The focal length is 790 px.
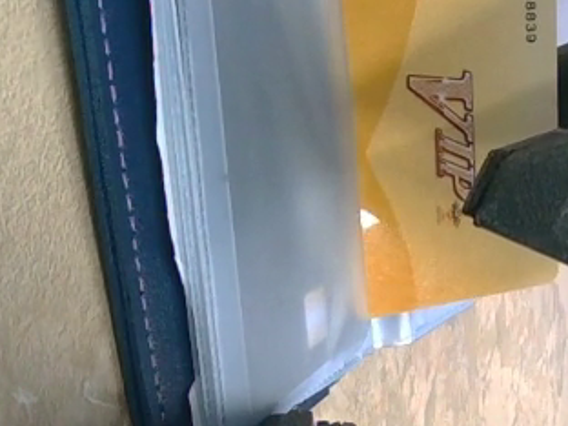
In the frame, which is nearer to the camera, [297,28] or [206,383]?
[206,383]

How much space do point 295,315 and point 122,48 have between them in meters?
0.059

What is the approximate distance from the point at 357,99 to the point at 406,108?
0.035ft

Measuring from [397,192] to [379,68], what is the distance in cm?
2.6

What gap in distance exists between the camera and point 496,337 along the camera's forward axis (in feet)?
1.024

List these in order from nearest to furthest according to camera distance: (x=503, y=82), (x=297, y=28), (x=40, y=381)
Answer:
(x=40, y=381) → (x=297, y=28) → (x=503, y=82)

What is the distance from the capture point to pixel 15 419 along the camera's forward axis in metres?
0.099

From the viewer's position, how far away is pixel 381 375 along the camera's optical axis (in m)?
0.205

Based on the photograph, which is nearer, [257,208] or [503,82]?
[257,208]

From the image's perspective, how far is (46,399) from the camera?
10.3 centimetres

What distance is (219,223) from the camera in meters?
0.128

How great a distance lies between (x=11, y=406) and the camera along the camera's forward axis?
0.324 ft

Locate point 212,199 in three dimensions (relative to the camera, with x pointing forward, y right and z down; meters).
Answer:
(0.126, -0.011, -0.002)

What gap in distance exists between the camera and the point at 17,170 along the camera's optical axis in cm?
10.3

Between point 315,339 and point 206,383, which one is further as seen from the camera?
point 315,339

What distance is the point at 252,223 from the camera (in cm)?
13.5

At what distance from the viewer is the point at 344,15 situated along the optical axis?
0.160m

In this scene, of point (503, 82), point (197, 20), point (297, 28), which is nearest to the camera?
point (197, 20)

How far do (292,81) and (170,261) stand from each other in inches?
1.72

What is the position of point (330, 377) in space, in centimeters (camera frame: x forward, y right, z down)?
(16.1, 1.0, 3.4)

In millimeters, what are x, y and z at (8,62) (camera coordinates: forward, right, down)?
(103, -34, -18)

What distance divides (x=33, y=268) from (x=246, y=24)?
5.5 centimetres

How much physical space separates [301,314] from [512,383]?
21.9 cm
